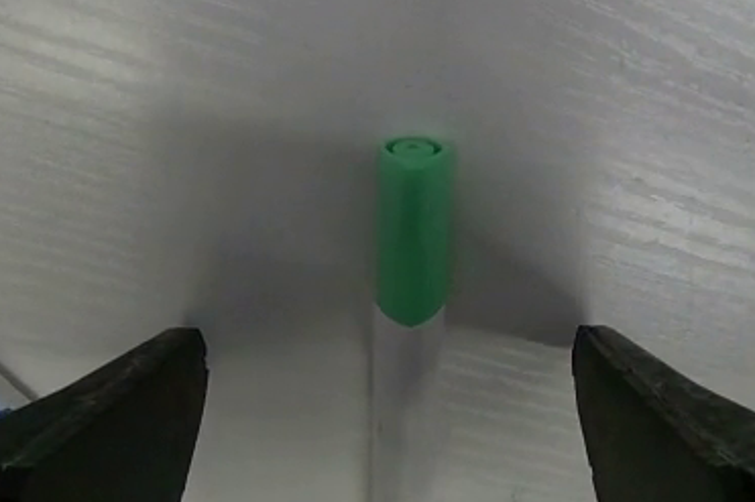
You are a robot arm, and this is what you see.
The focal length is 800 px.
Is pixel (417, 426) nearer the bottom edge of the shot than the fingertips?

Yes.

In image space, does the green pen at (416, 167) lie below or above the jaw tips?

In the picture, the green pen at (416, 167) is above the jaw tips.

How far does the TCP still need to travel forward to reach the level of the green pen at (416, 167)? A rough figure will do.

1 centimeter.

